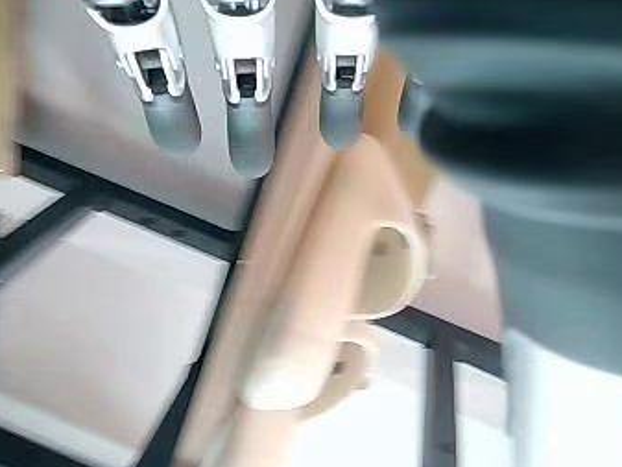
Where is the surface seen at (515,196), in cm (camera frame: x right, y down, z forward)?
(2.2, -0.4, 6.2)

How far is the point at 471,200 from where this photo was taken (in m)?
0.475

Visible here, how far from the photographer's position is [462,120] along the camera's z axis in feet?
0.207

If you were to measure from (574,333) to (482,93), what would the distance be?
0.031 metres

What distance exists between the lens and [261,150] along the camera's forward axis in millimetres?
188

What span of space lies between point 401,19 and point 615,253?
0.033 metres

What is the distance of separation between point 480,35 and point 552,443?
0.057 metres

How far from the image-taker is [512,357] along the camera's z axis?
0.265 ft

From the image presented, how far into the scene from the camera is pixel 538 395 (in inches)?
3.07

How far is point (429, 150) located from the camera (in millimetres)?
73

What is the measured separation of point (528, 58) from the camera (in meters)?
0.055

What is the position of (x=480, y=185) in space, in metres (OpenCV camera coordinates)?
(0.019, -0.005, 0.064)

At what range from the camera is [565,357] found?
71 millimetres

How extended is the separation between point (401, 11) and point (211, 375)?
22.0cm

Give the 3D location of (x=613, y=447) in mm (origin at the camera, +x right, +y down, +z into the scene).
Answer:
(40, 28, 76)

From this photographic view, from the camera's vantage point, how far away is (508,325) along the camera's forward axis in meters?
0.079

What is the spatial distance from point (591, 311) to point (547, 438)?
0.025 meters
